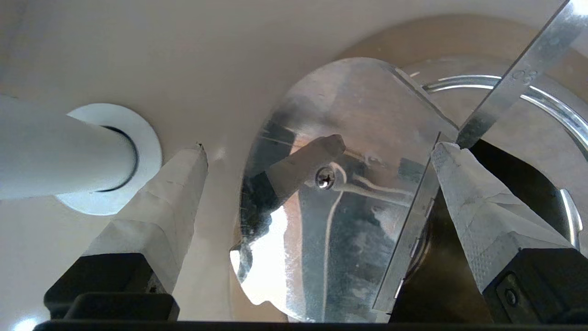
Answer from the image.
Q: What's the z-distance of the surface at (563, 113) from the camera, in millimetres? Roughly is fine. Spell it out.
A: one hundred ninety-seven millimetres
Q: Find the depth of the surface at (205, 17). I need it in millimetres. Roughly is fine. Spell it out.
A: one hundred eighty-one millimetres
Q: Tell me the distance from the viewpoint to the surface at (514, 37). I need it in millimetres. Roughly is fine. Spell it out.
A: one hundred ninety-two millimetres
